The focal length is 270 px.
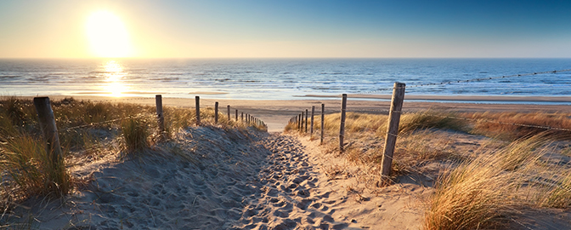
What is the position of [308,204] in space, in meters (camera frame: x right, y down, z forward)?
(0.39, 1.53, 4.54)

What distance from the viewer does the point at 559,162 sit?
488 centimetres

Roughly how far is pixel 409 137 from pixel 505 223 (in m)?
4.56

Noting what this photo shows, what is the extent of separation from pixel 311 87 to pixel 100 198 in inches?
1999

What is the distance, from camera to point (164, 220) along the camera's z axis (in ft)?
11.9

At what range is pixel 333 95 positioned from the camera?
41625mm

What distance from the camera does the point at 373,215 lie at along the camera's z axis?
3.88 m

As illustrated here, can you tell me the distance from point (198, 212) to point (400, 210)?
116 inches

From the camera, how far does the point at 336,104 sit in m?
32.8

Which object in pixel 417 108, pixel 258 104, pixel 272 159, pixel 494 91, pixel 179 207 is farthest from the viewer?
pixel 494 91

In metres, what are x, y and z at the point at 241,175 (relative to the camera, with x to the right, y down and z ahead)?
(-0.99, 1.37, 5.99)

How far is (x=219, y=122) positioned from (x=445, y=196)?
30.5 feet

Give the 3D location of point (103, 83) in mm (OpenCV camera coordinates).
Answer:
(-39623, -6742, 57656)

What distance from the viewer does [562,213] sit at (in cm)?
280

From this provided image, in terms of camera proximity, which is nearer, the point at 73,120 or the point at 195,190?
the point at 195,190

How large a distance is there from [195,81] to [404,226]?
67456 millimetres

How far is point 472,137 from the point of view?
763 cm

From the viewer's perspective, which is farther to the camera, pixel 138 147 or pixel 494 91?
pixel 494 91

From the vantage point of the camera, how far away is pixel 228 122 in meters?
11.9

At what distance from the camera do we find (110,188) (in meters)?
3.86

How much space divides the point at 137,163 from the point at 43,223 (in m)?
2.00

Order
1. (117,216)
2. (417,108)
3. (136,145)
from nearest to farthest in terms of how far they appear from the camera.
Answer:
(117,216) < (136,145) < (417,108)

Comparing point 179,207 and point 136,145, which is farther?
point 136,145
